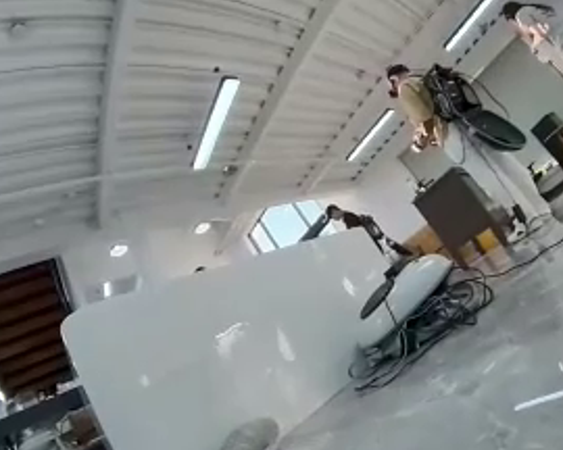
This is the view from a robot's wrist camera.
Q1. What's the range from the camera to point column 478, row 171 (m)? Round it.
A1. Approximately 2.10 m.

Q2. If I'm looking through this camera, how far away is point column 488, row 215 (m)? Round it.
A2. The camera is 2.25 m from point column 488, row 215.

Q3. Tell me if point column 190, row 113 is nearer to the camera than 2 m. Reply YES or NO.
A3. NO

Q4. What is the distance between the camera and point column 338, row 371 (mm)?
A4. The camera is 980 mm from point column 338, row 371.

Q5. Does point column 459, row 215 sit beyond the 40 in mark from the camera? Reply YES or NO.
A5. YES

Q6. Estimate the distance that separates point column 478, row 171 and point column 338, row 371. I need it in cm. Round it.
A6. About 188 cm apart.

